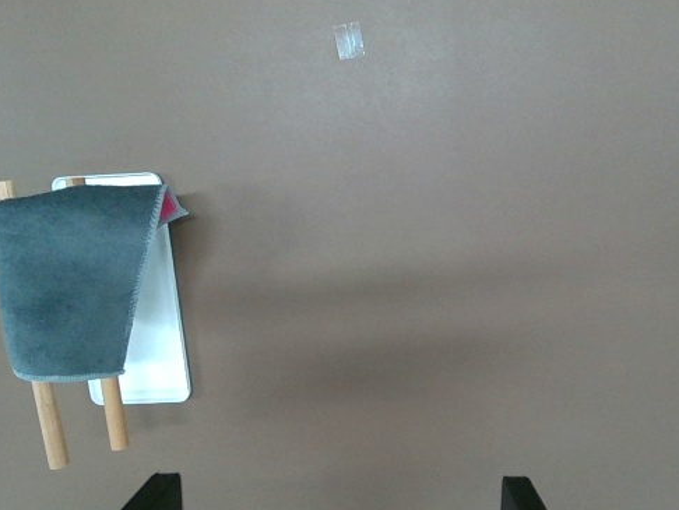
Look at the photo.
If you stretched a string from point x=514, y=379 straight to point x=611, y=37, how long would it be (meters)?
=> 0.341
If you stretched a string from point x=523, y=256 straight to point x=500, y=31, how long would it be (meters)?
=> 0.210
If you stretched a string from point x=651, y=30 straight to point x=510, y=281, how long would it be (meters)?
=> 0.262
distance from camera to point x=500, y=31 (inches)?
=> 19.3
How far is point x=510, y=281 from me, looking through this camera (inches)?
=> 20.9
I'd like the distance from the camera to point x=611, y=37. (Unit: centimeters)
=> 48.3
